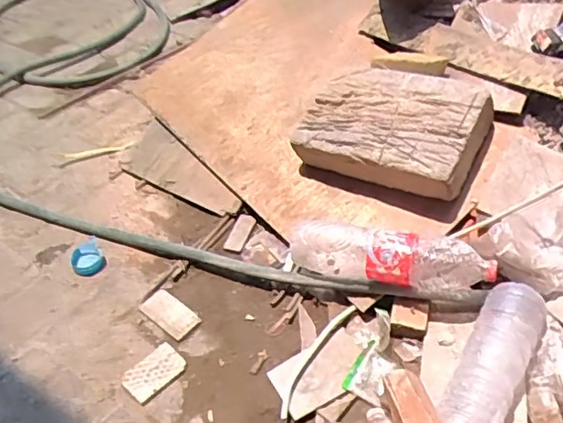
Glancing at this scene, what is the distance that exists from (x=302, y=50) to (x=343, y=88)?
0.850ft

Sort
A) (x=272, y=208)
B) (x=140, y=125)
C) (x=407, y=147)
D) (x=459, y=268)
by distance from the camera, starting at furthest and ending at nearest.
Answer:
1. (x=140, y=125)
2. (x=272, y=208)
3. (x=407, y=147)
4. (x=459, y=268)

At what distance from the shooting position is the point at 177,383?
90.5 centimetres

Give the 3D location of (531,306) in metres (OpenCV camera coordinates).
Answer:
(0.365, 0.138, 0.852)

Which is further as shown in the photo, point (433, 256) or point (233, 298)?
point (233, 298)

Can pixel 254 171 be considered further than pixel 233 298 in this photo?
Yes

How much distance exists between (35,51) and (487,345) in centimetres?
163.1

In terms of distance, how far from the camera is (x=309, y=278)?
98.9 centimetres

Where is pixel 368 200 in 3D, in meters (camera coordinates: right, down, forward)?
(0.159, -0.020, 1.062)

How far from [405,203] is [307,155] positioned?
0.204m

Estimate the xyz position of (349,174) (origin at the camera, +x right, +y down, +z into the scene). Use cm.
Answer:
(12.7, -6.9, 109.0)

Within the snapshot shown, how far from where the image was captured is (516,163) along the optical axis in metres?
0.988

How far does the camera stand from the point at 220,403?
87.0cm

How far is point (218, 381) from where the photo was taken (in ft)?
2.963

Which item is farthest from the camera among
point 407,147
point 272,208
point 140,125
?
point 140,125

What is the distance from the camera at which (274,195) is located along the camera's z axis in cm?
113.0

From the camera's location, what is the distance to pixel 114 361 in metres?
0.941

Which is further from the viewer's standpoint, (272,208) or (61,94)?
(61,94)

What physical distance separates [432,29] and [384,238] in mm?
523

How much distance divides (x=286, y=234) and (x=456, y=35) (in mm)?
534

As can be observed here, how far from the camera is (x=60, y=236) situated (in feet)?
3.846

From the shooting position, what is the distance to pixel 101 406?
0.887 m

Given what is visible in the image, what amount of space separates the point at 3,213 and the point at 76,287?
0.302m
